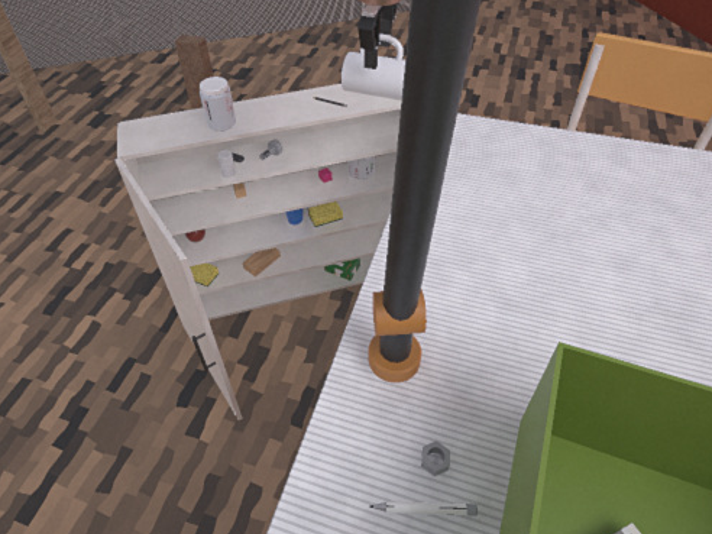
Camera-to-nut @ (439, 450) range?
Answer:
approx. 0.801 m
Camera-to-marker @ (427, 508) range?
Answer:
approx. 0.747 m
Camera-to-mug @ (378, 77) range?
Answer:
approx. 0.868 m
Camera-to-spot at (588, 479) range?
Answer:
approx. 0.785 m
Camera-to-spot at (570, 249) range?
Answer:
approx. 1.080 m
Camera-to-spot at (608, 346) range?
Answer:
approx. 0.933 m
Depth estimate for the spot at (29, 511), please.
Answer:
approx. 1.531 m
